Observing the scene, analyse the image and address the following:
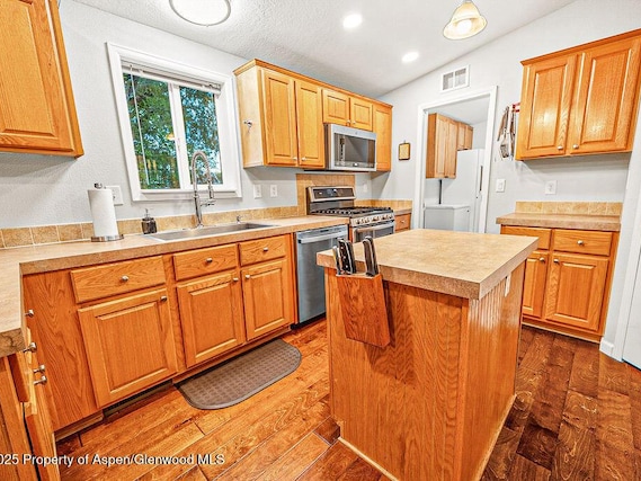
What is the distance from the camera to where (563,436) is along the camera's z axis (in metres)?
1.29

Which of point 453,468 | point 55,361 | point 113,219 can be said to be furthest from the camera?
point 113,219

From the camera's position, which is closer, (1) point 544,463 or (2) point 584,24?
(1) point 544,463

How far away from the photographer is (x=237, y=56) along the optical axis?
2493 millimetres

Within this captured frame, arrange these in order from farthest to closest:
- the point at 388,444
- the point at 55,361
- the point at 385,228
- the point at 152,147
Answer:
the point at 385,228, the point at 152,147, the point at 55,361, the point at 388,444

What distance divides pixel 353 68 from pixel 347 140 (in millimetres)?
738

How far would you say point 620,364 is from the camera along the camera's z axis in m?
1.80

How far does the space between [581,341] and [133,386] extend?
305cm

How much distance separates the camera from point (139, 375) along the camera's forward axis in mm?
1637

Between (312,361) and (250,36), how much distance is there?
8.11ft

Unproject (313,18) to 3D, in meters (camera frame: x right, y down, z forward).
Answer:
(-0.04, -1.65, 2.15)

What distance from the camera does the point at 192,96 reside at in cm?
236

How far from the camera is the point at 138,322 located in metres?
1.60

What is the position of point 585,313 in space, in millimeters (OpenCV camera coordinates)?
(1977, 546, 2038)

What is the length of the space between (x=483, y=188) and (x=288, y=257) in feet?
6.94

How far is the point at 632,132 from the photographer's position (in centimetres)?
194

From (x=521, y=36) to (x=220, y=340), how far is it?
360 centimetres

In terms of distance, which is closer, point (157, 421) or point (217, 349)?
point (157, 421)

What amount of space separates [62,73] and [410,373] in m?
2.17

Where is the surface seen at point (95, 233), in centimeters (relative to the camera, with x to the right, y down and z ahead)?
(-129, -4, 174)

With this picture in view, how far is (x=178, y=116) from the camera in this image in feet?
7.54

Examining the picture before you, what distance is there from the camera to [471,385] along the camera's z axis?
92 centimetres
